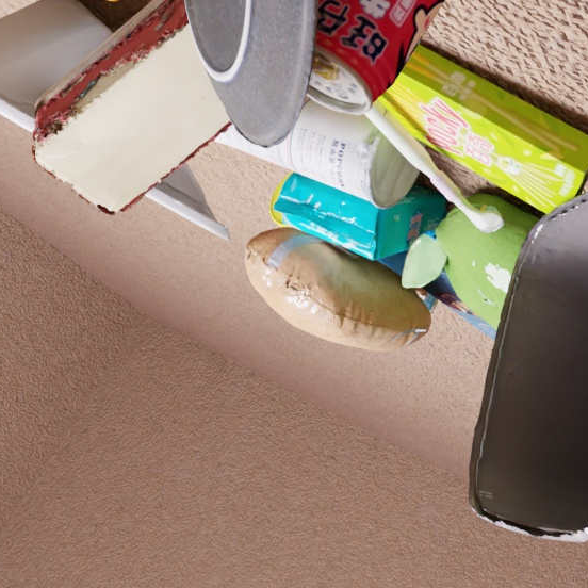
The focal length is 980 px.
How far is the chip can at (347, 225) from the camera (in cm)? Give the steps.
Edges: (270, 199), (443, 217)
Real size across the line of sight ≈ 17.3 cm
Apparent size = √((443 - 270)² + (217 - 199)²) = 174 px
Depth = focal length × real size / apparent size = 980 × 17.3 / 174 = 97.4 cm
